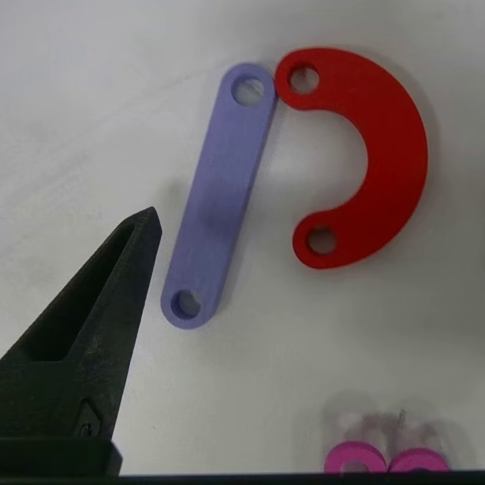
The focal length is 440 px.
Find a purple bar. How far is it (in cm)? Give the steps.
Pixel: (219, 195)
Opposite edges: (181, 328), (256, 64)
Size in the image = √((256 - 181)² + (328 - 64)²) = 274 px
Physical size ≈ 8.8 cm
Depth = focal length × physical size / size in the image = 440 × 8.8 / 274 = 14.1 cm
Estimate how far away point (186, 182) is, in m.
0.146
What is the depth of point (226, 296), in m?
0.147
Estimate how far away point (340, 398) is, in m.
0.146
